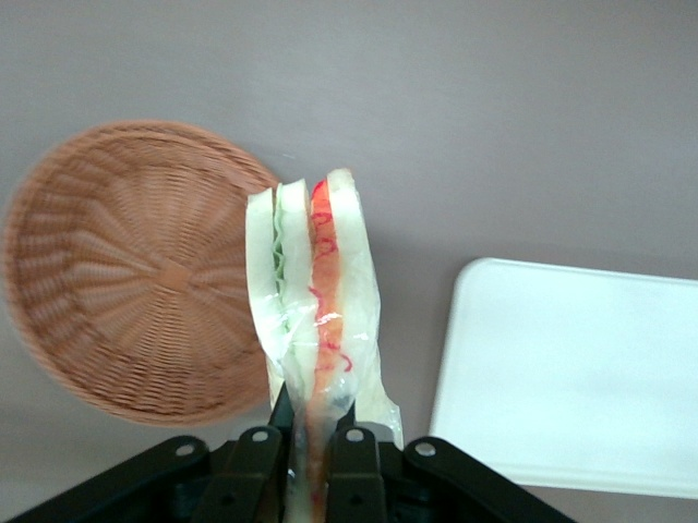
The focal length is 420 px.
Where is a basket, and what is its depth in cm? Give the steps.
Pixel: (127, 283)
Edge pixels: (132, 419), (144, 121)
Apparent size = √((144 − 132)² + (419 − 121)²) = 298 px
Actual size ≈ 28.5 cm
Depth = focal length × actual size ÷ apparent size = 420 × 28.5 ÷ 298 = 40.2 cm
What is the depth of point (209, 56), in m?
0.399
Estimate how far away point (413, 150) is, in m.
0.424
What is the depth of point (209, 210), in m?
0.416
